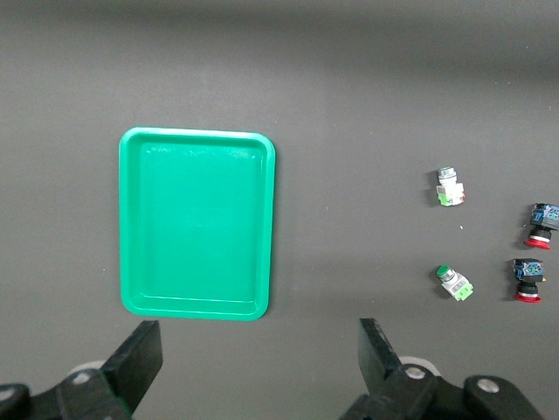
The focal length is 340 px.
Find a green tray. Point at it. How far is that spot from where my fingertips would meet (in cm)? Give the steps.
Where the fingertips would meet: pixel (260, 341), depth ≈ 16.4 cm
Green tray: pixel (196, 187), depth ≈ 60.4 cm
Forward = object depth - fingertip depth = 60.4 - 16.4 = 44.0 cm
Right of the fingertips ≈ -14.2 cm
Down from the fingertips ≈ -10.9 cm
Total distance = √(forward² + right² + down²) = √(44.0² + (-14.2)² + (-10.9)²) = 47.5 cm
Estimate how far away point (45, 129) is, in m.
0.591
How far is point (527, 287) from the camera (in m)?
0.609
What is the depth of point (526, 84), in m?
0.582
